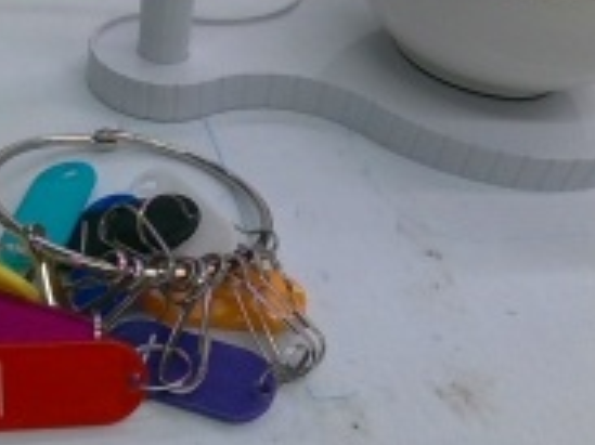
**Question:** please estimate depth for the key tags at (102, 293)
[cm] Just the number.
**Answer:** 18.2

**Question:** Which sits in front relative to the camera, the spot at (60, 427) or the spot at (495, 436)?
**Answer:** spot at (60, 427)

**Question:** does the spot at (30, 404) exceed 20 cm in distance from the camera
**Answer:** Nope.

